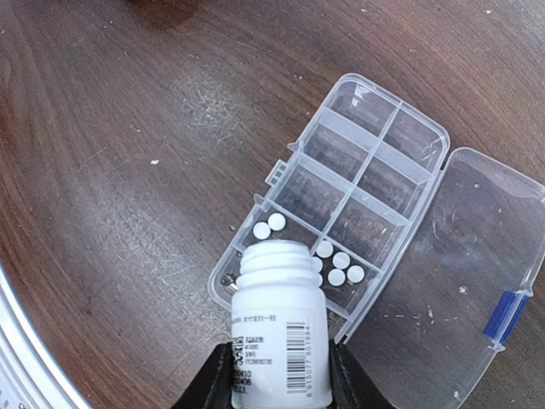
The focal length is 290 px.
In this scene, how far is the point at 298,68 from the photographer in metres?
0.151

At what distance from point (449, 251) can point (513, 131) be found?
9.4 centimetres

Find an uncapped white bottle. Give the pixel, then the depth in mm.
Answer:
(281, 329), 77 mm

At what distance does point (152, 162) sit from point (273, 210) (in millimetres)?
73

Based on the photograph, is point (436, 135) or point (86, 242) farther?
point (86, 242)

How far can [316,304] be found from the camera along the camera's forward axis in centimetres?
8.5

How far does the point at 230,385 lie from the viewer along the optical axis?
0.076 metres

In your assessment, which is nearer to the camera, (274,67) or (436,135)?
(436,135)

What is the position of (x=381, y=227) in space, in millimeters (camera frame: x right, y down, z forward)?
(51, 12, 136)

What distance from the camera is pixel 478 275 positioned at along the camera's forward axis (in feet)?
0.425

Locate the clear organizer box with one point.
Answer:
[366,183]

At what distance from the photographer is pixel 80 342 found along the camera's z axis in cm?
13.9

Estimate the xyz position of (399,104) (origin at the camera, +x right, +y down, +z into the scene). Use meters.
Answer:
(0.060, -0.048, 0.127)

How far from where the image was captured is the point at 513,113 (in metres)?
0.139

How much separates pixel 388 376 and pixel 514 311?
0.073 meters

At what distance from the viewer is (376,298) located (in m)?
0.130

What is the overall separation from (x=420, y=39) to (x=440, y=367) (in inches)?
7.79

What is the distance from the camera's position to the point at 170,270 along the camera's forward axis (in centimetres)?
14.2

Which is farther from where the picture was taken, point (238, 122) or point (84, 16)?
point (84, 16)
